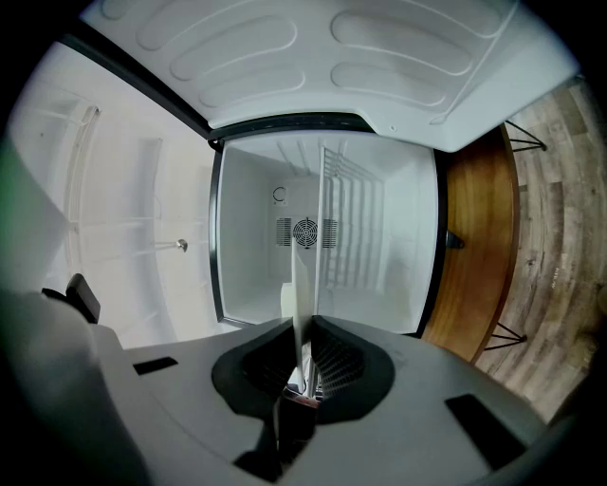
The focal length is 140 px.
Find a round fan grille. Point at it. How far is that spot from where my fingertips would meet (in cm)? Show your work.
Where the fingertips would meet: pixel (296, 311), depth ≈ 10.7 cm
Round fan grille: pixel (304, 232), depth ≈ 45.5 cm
Forward = object depth - fingertip depth = 45.5 - 10.7 = 34.8 cm
Right of the fingertips ≈ 0.6 cm
Down from the fingertips ≈ -9.1 cm
Total distance = sqrt(forward^2 + right^2 + down^2) = sqrt(34.8^2 + 0.6^2 + (-9.1)^2) = 36.0 cm
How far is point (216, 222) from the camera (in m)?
0.27
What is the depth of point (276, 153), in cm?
30.9
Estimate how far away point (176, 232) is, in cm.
259.7
